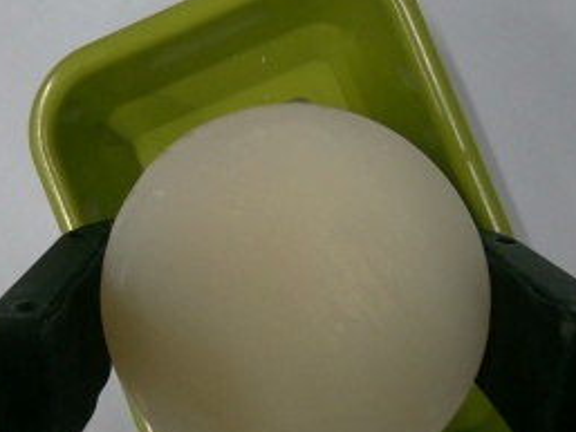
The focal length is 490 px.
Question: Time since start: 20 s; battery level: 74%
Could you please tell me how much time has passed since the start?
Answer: 20 seconds have passed since the start.

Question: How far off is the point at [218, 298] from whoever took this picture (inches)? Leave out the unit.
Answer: 2.8

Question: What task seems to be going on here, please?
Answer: The gripper seems to be picking up or placing a round object at a tray.

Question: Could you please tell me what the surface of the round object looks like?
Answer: Smooth, with faint light marks

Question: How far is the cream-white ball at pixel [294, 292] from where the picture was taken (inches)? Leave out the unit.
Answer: 2.8

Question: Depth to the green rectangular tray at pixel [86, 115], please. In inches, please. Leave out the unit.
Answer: 4.6

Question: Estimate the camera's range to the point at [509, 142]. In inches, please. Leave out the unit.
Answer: 5.6

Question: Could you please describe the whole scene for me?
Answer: A smooth, round, cream-white object sits between two dark gripper fingers, filling much of the view. Behind it is a green tray with rounded corners, resting on a plain, pale surface.

